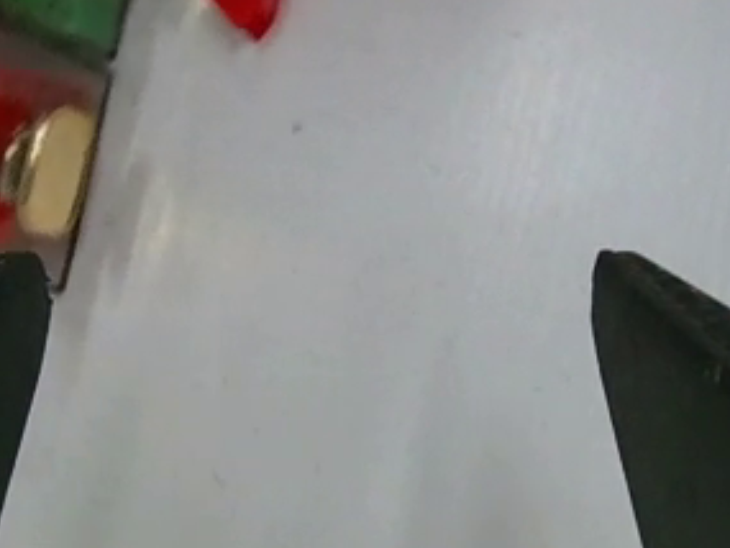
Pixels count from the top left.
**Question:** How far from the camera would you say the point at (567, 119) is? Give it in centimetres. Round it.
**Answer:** 28 centimetres

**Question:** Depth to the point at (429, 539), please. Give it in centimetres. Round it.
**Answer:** 29 centimetres

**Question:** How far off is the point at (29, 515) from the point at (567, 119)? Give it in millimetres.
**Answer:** 214 millimetres

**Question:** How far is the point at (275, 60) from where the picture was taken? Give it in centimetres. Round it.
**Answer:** 32 centimetres

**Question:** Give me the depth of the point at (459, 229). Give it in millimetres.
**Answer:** 291 millimetres

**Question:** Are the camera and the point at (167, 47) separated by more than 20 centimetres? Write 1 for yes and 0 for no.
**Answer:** 1

